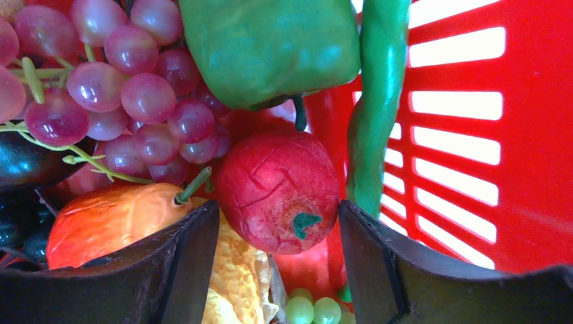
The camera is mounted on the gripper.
<question>Estimate the camera's range to the point at (86, 120).</question>
<answer>Close to 10.7 centimeters.</answer>
<question>camera to the purple grapes at (121, 88) distance pls</question>
<answer>Somewhere near 10.7 centimeters.</answer>
<question>what depth is the orange-red fruit at (111, 216) at</question>
<answer>It's 12.0 centimeters away.</answer>
<question>Estimate, in the real 3D scene, the distance from the green pepper at (270, 46) to the long green chilli at (379, 101).</question>
<answer>My estimate is 4.7 centimeters.</answer>
<question>How far is the green pepper at (270, 46) from where the picture was taken?</question>
<answer>About 10.2 centimeters.</answer>
<question>I want to know how far the long green chilli at (379, 101) is from the camera.</question>
<answer>Its depth is about 11.4 centimeters.</answer>
<question>How far into the scene is the point at (155, 150), counting from the camera?</question>
<answer>12.1 centimeters, roughly.</answer>
<question>I want to know how far the point at (187, 14) is from the camera.</question>
<answer>The depth is 10.8 centimeters.</answer>
